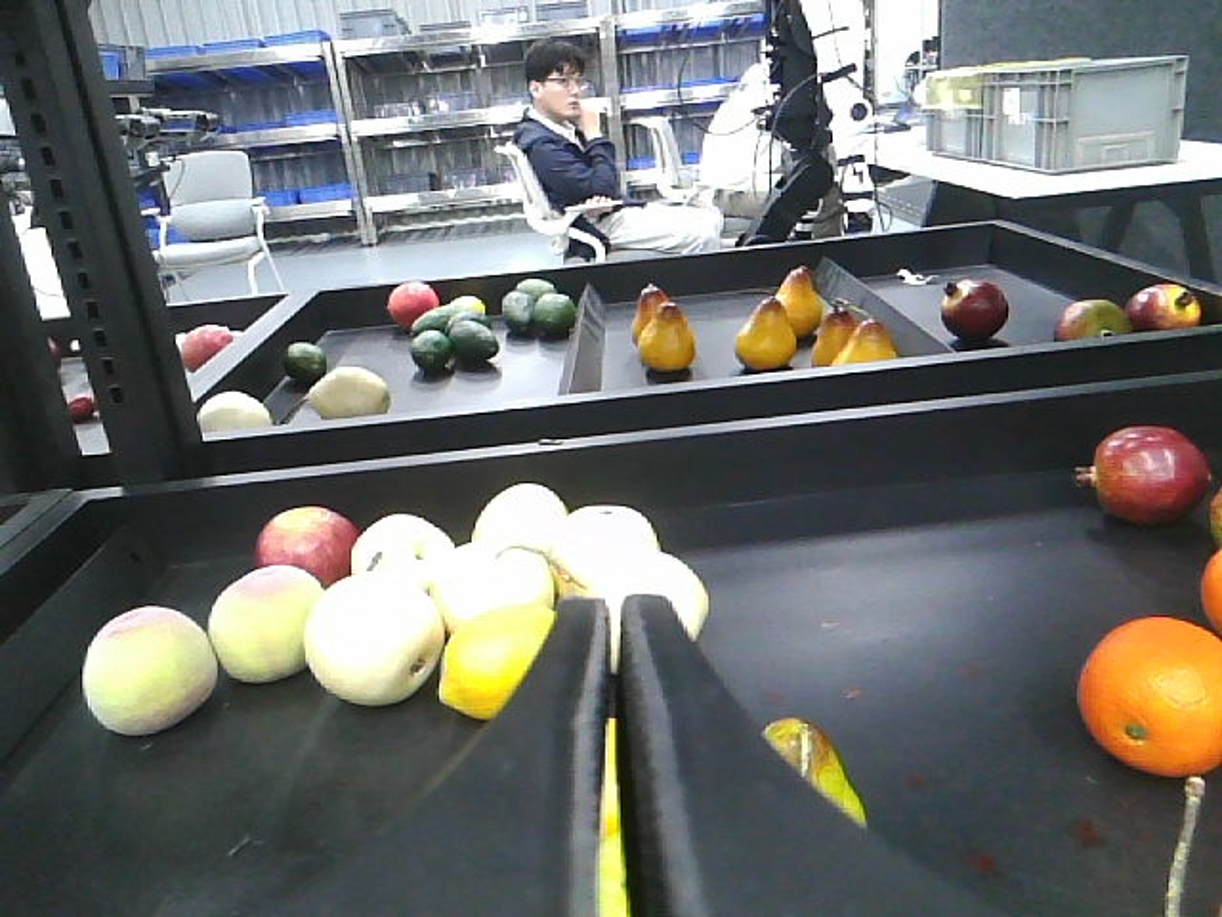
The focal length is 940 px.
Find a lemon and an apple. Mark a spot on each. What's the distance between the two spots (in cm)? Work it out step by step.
Lemon: pixel (489, 654), depth ≈ 56.1 cm
Apple: pixel (974, 306), depth ≈ 116.5 cm
Difference across the image ≈ 59.4 cm
Depth difference = 116.5 - 56.1 = 60.4 cm
Straight-line distance = sqrt(difference across the image^2 + depth difference^2) = sqrt(59.4^2 + 60.4^2) = 84.7 cm
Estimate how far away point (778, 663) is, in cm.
61.0
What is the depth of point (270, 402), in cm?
121.7
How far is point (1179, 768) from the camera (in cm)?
46.6
